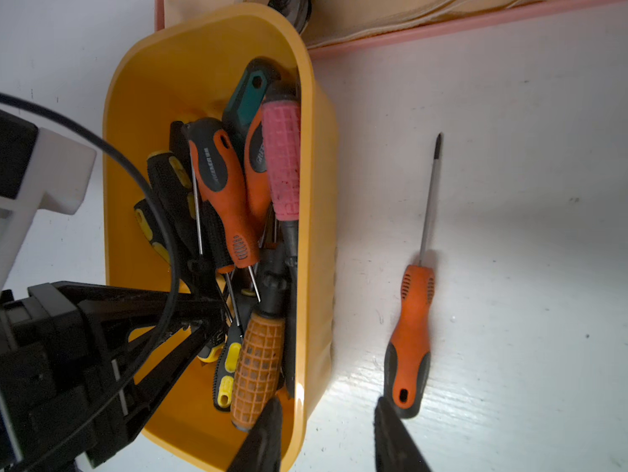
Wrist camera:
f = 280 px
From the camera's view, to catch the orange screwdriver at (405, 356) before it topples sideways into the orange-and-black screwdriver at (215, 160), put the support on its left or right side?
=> left
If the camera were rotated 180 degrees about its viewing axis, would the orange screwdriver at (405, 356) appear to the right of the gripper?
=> no
